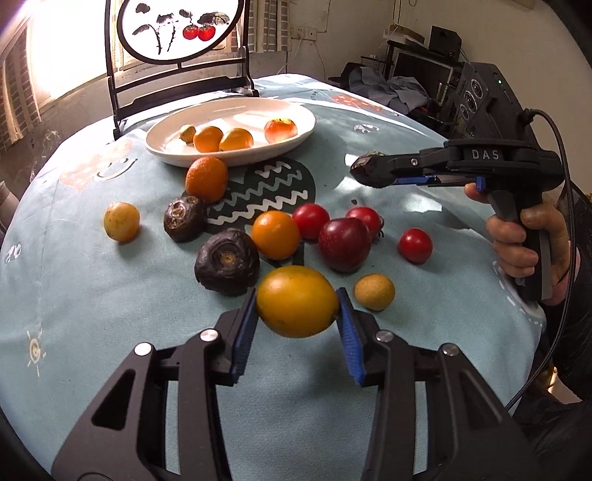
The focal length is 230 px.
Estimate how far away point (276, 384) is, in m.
0.11
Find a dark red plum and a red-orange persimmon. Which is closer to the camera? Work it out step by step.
Dark red plum: at (343, 244), depth ~ 15.2 cm
Red-orange persimmon: at (280, 130), depth ~ 26.5 cm
Compare the depths: 15.2 < 26.5
Closer to the camera: dark red plum
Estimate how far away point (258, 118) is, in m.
0.36
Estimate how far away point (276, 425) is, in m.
0.10
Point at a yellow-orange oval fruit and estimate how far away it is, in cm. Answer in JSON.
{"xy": [296, 300], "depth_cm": 9.8}
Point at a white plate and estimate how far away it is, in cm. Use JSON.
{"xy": [296, 138], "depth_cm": 24.7}
